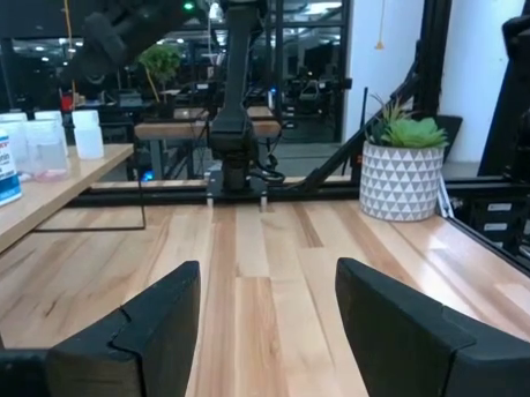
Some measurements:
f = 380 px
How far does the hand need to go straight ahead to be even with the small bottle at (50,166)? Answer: 29.6 centimetres
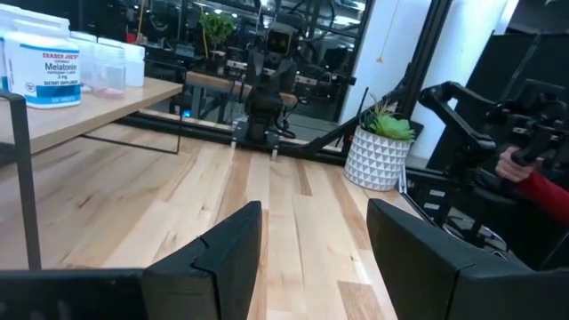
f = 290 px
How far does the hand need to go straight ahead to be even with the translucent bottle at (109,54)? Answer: 27.1 centimetres
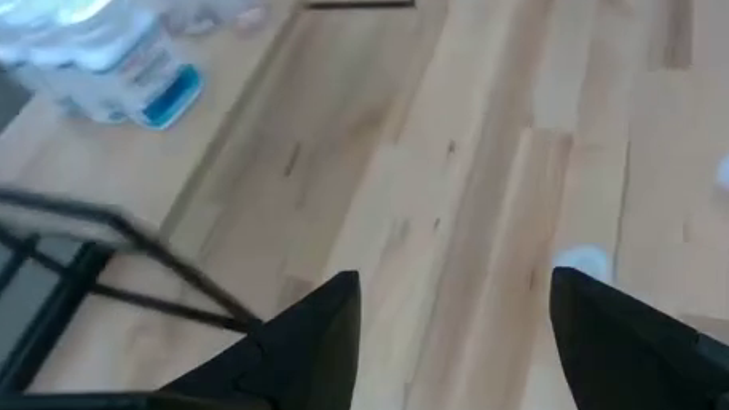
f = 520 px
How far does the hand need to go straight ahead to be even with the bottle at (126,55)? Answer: 21.8 centimetres
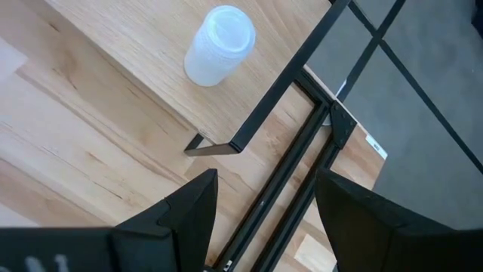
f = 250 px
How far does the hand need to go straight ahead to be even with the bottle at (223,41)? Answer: 5.5 centimetres
